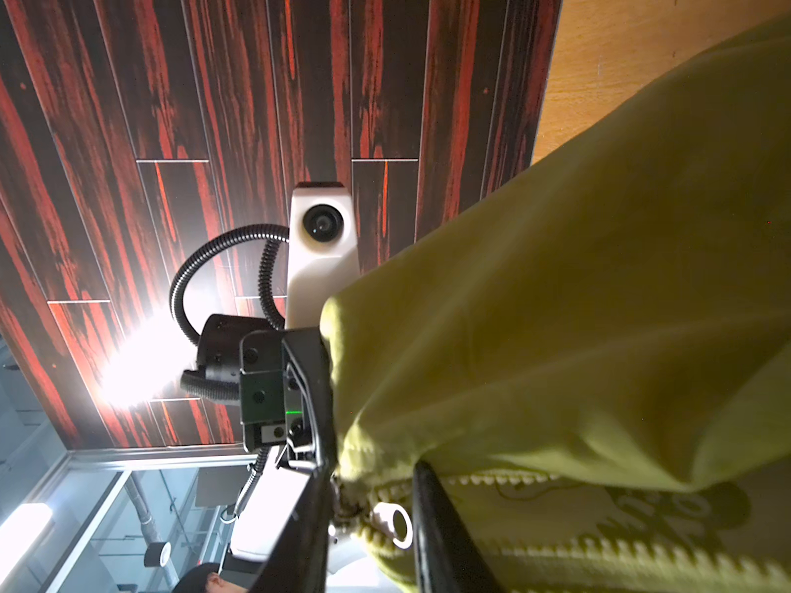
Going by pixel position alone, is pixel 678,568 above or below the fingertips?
below
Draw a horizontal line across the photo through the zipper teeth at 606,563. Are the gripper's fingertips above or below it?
above
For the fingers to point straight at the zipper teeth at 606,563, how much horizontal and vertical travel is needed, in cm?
5.8 right, then 0.3 down
